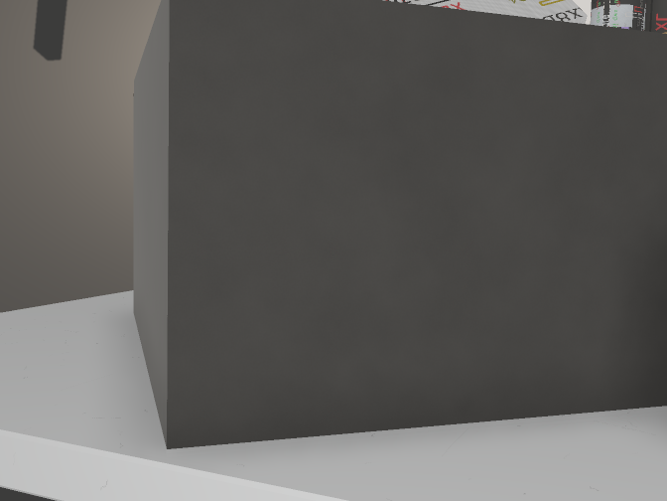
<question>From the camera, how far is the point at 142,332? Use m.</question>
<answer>0.583</answer>
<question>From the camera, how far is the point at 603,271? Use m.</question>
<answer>0.430</answer>
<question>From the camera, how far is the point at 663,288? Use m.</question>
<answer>0.443</answer>
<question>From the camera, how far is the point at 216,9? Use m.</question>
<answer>0.356</answer>
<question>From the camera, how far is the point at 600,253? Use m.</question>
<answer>0.428</answer>
